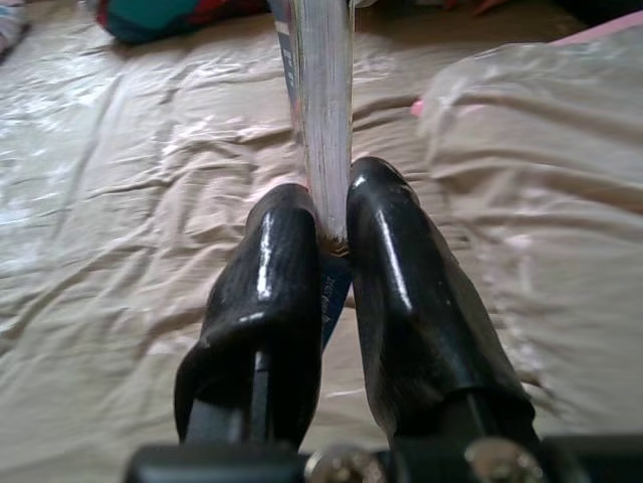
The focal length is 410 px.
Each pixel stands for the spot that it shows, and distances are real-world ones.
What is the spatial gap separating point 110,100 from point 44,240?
365 mm

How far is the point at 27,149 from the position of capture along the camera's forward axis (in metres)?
0.739

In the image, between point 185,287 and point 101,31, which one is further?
point 101,31

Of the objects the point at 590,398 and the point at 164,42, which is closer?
the point at 590,398

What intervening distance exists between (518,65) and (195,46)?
688 millimetres

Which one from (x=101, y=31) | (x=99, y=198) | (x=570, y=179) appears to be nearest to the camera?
(x=570, y=179)

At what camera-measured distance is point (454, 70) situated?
53.5cm

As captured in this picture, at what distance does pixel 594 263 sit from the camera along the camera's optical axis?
0.326 metres

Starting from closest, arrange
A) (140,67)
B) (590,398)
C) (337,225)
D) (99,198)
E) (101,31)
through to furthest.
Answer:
(337,225)
(590,398)
(99,198)
(140,67)
(101,31)

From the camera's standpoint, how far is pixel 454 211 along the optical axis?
0.474 metres

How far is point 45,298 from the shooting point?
50.8cm

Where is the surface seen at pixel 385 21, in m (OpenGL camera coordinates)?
(0.140, 0.456, -0.841)

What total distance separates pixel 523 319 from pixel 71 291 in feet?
1.713

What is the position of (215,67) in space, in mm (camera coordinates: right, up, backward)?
(-213, 349, -822)

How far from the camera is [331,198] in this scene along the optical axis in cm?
9.1

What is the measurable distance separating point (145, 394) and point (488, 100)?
0.502 meters

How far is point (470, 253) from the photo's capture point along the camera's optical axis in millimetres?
459

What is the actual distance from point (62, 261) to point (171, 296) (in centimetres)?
19.0

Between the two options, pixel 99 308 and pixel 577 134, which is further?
pixel 99 308

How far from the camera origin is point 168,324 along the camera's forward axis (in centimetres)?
45.7

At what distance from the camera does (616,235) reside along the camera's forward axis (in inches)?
13.06

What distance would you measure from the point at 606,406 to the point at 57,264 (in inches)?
24.56

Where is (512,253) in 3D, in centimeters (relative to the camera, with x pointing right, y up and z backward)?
(18.3, -1.5, -37.6)
